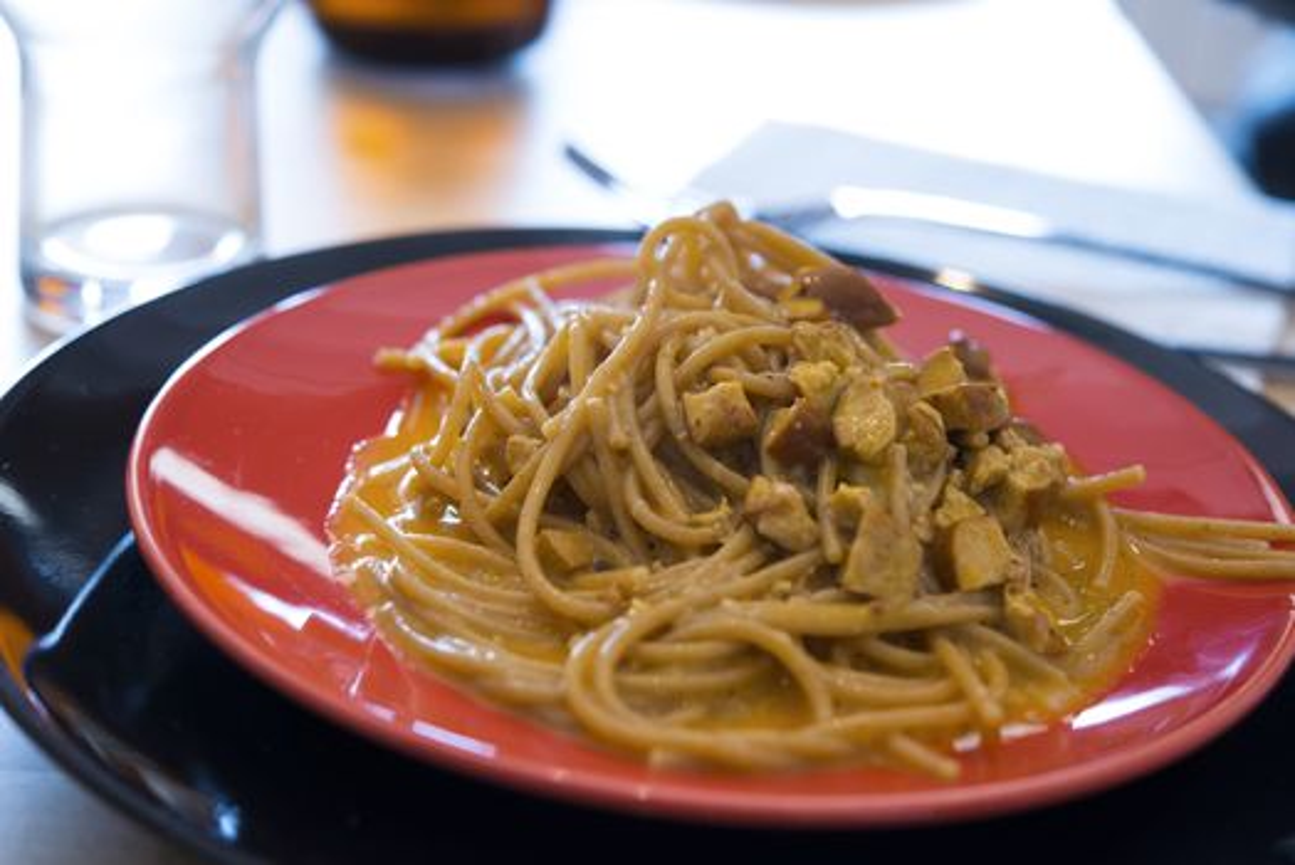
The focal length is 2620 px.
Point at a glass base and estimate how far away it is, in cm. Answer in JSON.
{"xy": [122, 260], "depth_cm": 67.8}
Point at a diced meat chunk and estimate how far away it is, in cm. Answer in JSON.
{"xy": [883, 557], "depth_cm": 51.3}
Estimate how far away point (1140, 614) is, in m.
0.533
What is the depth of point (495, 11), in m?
0.871
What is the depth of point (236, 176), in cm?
69.9
